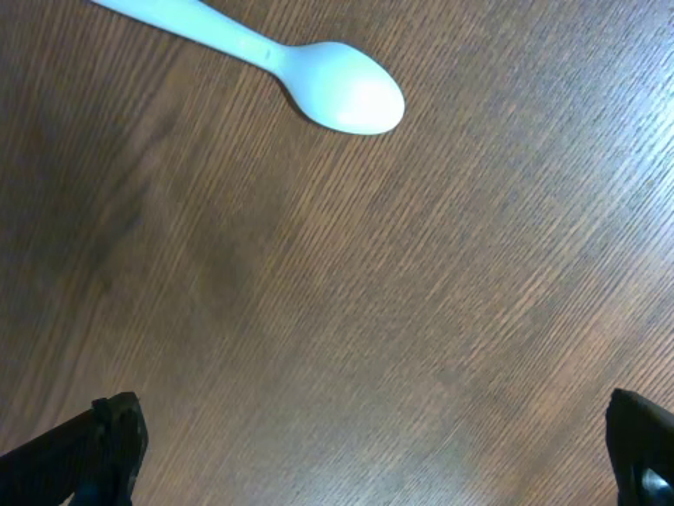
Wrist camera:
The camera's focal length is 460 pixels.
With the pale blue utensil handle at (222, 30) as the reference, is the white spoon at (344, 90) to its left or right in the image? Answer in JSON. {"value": "right"}
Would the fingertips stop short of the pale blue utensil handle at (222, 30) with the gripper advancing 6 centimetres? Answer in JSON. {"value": true}
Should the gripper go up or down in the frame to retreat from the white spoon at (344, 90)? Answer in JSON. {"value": "down"}
